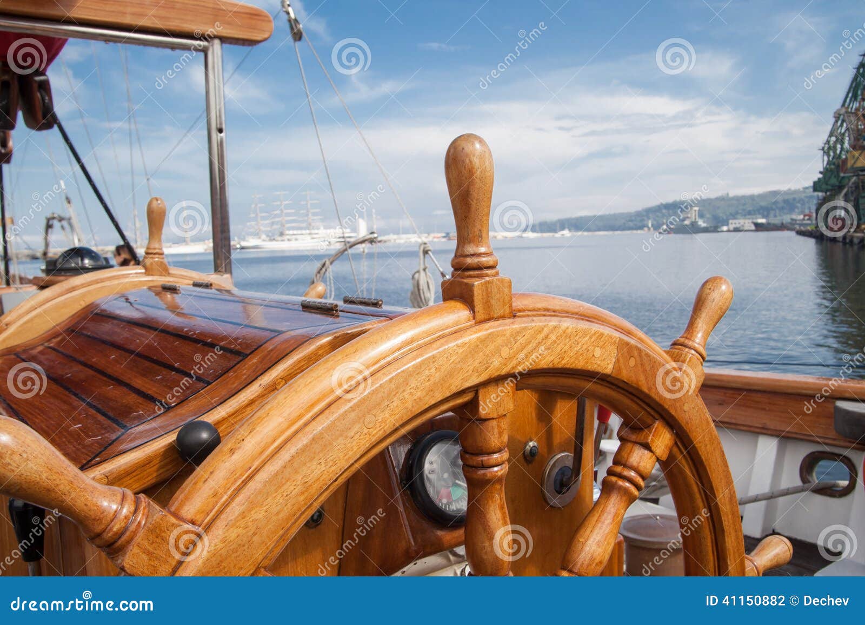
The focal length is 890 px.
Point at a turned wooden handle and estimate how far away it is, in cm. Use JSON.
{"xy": [615, 499], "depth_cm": 104.6}
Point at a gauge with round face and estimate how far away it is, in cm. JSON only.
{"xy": [438, 477], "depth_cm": 112.5}
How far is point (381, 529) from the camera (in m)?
1.109
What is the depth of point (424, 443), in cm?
110.8
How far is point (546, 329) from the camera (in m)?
0.952
